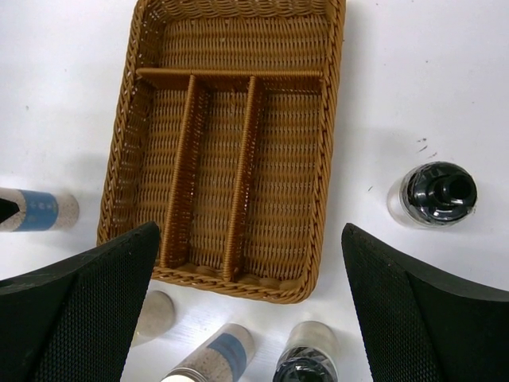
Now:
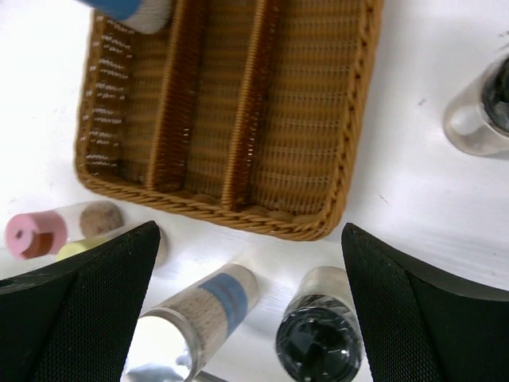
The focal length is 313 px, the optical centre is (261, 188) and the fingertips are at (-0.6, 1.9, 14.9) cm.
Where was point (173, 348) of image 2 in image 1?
out of view
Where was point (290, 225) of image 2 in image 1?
[278, 291]
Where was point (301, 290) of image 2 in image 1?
[289, 343]
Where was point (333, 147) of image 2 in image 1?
[307, 225]
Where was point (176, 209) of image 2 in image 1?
[185, 282]
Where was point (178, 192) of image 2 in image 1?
[185, 266]
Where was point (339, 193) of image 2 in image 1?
[313, 265]
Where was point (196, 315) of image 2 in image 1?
[209, 371]
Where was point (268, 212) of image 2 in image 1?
[259, 279]
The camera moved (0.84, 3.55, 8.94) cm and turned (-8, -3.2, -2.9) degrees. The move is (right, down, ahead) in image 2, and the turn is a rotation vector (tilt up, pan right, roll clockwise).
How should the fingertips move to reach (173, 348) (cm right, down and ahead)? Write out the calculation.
Match in image 1: out of view, so can't triangulate
Depth by eye ~ 20.7 cm
Right of the camera = (x - centre x) * depth / focal length = (173 - 261) * 20.7 / 313 = -5.8 cm
Down from the camera = (y - centre y) * depth / focal length = (348 - 188) * 20.7 / 313 = 10.6 cm
Offset = (right, down, depth) - fingertips = (-5.8, 10.6, 20.7) - (-0.6, 1.9, 14.9) = (-5.2, 8.7, 5.8) cm
Between the fingers? no
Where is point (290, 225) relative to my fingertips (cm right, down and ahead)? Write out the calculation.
Match in image 1: (278, 291)
Lens distortion: small
With the camera's turn undone = (278, 291) rotated by (8, 3.2, 2.9) degrees = (291, 246)
Parallax in y = 246 - 225 = 21 px
Pixels from centre = 246 - 188 = 58 px
Depth = (focal length * move down - pixels from centre * move ahead) / parallax = (313 * 3.55 - 58 * 8.94) / 21 = (1111.15 - 518.52) / 21 = 592.63 / 21 = 28.2 cm
Right of the camera = (x - centre x) * depth / focal length = (290 - 261) * 28.2 / 313 = 2.6 cm
Down from the camera = (y - centre y) * depth / focal length = (225 - 188) * 28.2 / 313 = 3.3 cm
Offset = (right, down, depth) - fingertips = (2.6, 3.3, 28.2) - (-0.6, 1.9, 14.9) = (3.2, 1.4, 13.3) cm
Between the fingers? no
